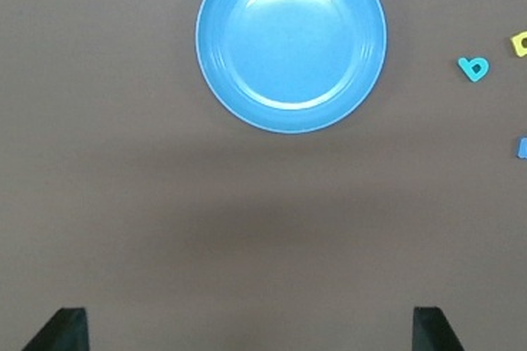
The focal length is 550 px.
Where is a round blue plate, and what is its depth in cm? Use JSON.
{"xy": [290, 33], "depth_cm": 58.8}
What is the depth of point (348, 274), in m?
0.640
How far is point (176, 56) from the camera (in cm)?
59.7
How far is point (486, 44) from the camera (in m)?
0.598
